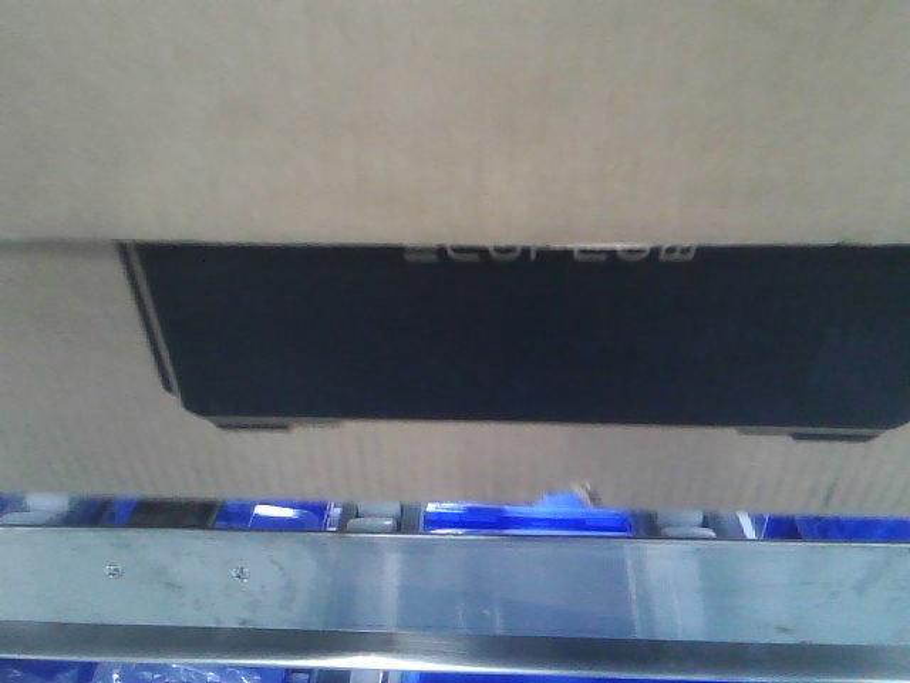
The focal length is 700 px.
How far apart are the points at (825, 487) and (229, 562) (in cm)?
24.5
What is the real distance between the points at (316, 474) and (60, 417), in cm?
9.2
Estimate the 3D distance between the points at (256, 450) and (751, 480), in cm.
17.7
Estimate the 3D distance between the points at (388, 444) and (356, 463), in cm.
1.6
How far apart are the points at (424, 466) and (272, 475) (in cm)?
5.7
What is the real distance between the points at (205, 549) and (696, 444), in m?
0.211
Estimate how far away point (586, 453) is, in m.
0.246
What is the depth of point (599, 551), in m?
0.296
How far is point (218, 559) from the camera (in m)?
0.310
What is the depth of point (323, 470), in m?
0.257
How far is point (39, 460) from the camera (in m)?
0.261
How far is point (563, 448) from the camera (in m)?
0.245
